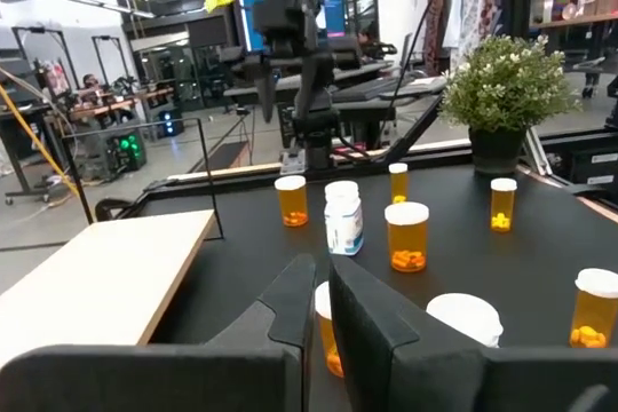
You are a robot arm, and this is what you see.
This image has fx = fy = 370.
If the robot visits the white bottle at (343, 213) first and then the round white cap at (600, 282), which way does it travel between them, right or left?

right

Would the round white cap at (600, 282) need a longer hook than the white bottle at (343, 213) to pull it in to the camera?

no

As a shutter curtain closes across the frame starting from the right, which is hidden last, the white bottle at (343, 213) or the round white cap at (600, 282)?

the white bottle

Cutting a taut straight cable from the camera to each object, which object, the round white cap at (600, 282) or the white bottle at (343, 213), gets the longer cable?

the white bottle

